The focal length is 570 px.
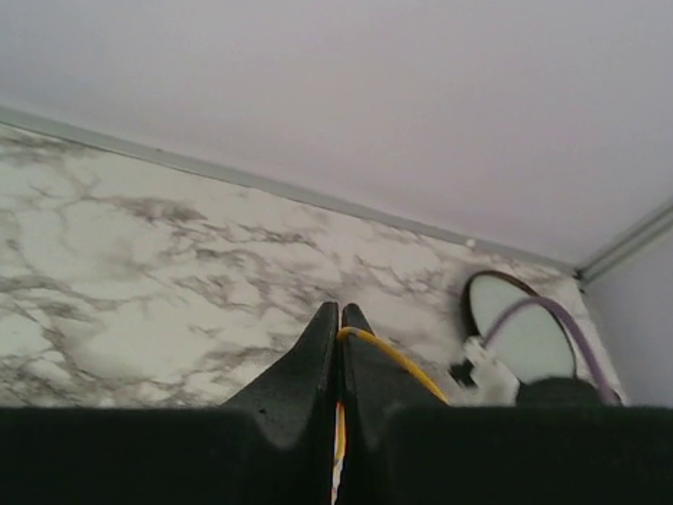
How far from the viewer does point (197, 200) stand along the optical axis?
0.67 metres

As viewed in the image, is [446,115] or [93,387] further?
[446,115]

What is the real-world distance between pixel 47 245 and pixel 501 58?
1.747 ft

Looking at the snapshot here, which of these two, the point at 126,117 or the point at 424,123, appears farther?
the point at 424,123

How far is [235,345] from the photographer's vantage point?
579 mm

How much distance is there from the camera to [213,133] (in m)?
0.69

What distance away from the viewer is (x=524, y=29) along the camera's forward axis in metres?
0.63

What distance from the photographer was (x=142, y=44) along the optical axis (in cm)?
58.7

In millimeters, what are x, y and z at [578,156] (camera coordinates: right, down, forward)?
(353, -139, 815)

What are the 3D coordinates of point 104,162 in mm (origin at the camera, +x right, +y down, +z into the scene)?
(-256, -99, 627)

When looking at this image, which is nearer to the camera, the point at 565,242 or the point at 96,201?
the point at 96,201

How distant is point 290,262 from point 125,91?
26.7 cm

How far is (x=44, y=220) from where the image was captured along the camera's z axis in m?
0.55

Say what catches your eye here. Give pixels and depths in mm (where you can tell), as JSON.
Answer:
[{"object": "thin yellow strand", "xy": [397, 353]}, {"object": "dish", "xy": [528, 333], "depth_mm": 798}]

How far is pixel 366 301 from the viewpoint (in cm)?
70.7

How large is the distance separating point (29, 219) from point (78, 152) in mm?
107

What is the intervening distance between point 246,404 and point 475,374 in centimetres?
43.9

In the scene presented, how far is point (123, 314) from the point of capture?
0.54 meters
